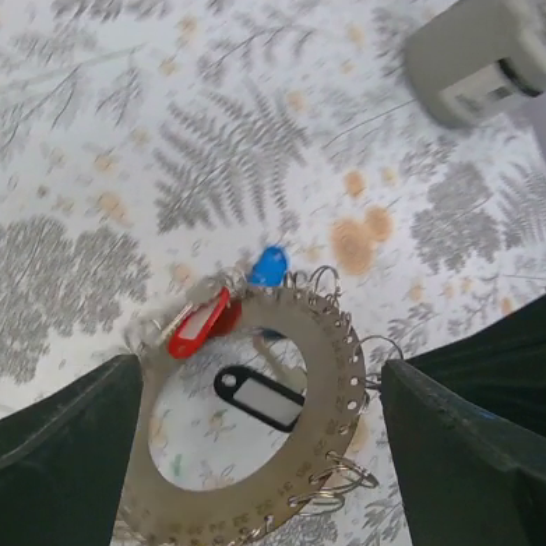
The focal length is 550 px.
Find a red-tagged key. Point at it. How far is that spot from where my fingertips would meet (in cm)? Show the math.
Where the fingertips would meet: pixel (259, 368), depth ~ 14.9 cm
Red-tagged key: pixel (193, 331), depth ~ 29.5 cm
Ahead = object depth - fingertip depth = 29.5 - 14.9 = 14.6 cm
Right of the fingertips ~ -3.7 cm
Down from the fingertips ~ -0.2 cm
Straight-line distance = sqrt(ahead**2 + right**2 + down**2) = sqrt(14.6**2 + (-3.7)**2 + (-0.2)**2) = 15.1 cm
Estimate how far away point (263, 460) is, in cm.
34.8
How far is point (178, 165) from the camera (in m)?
0.352
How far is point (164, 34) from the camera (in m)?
0.365
